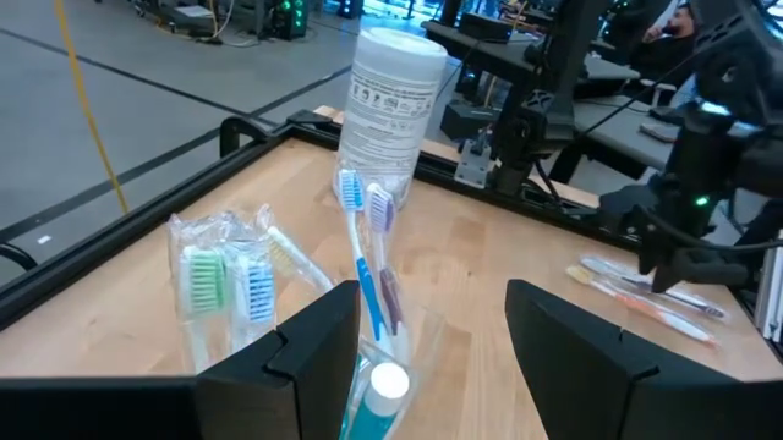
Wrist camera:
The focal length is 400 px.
Operator: how far the toothbrush at 382,208 from gripper fingers
Options: 11.5 centimetres | 5.4 centimetres
Robot: 11.5 centimetres
